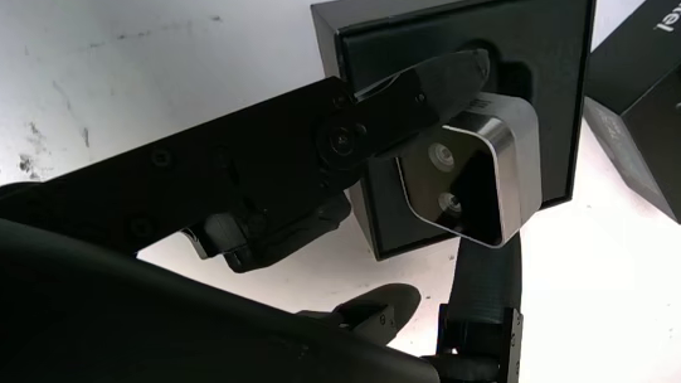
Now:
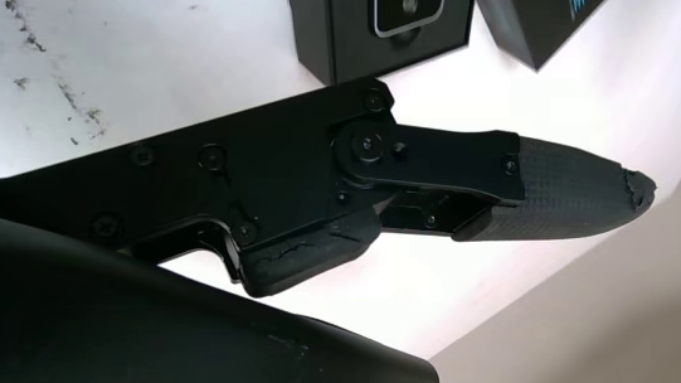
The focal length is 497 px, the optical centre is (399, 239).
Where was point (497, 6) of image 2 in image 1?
[620, 146]
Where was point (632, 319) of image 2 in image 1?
out of view
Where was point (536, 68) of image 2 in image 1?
[677, 222]
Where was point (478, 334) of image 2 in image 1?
out of view
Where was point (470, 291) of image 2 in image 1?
out of view
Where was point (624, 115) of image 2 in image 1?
out of view
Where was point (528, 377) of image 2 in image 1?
out of view
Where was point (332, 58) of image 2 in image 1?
[374, 224]
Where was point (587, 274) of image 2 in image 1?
out of view
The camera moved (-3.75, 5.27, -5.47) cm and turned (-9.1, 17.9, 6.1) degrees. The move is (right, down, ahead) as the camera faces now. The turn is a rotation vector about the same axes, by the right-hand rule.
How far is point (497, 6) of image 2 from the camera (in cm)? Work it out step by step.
In image 1: (620, 146)
Lens distortion: small
With the camera's turn undone = (620, 146) rotated by (9.1, -17.9, -6.1) degrees = (443, 57)
Shift in x = 443 - 497 = -54 px
Pixels from centre = 443 - 399 = 44 px
Depth = (focal length * move right - pixels from centre * move ahead) / shift = (497 * (-3.75) - 44 * (-5.47)) / (-54) = (-1863.75 - (-240.68)) / (-54) = -1623.07 / (-54) = 30.1 cm
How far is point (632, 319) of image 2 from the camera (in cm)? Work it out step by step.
In image 1: out of view, so can't triangulate
Depth ~ 69.9 cm
